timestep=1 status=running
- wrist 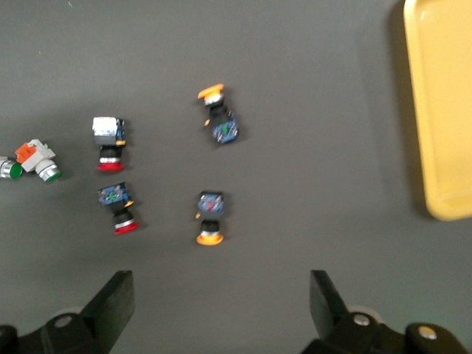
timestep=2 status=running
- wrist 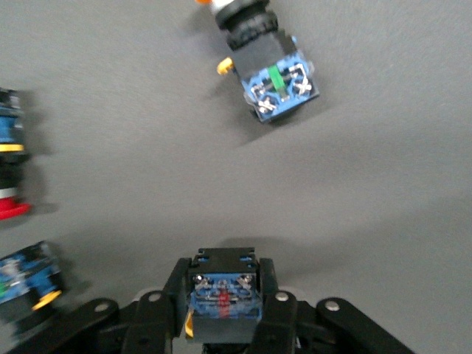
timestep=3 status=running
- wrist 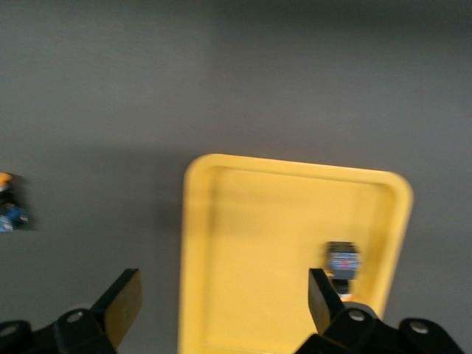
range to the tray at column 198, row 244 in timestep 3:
38 cm
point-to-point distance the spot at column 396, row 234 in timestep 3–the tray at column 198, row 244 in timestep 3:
25 cm
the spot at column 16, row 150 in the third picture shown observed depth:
39 cm
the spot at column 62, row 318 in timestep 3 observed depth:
10 cm
